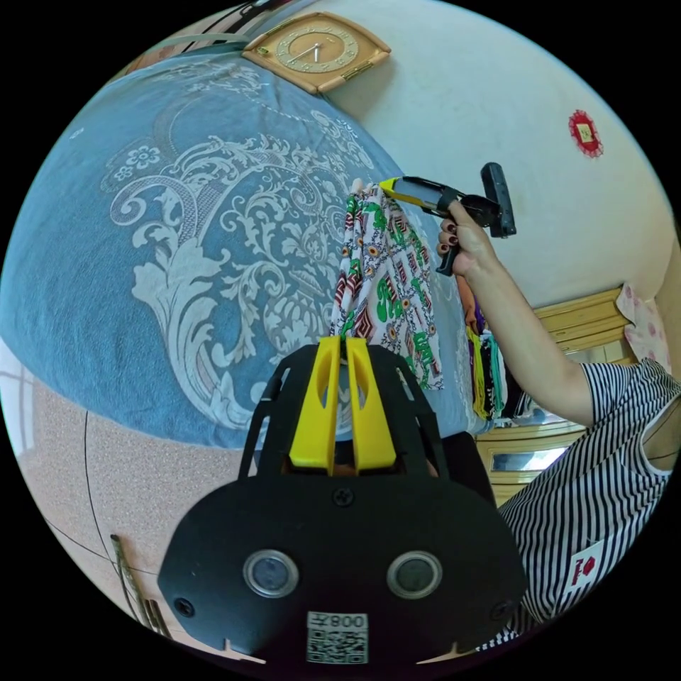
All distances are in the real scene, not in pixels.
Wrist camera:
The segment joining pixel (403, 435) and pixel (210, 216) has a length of 0.249 m.
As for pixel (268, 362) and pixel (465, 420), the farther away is pixel (465, 420).
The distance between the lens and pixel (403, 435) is 0.068 m.
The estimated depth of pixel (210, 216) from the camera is 0.155 m.
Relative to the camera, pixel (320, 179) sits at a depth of 0.306 m.
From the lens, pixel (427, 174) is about 0.784 m away.
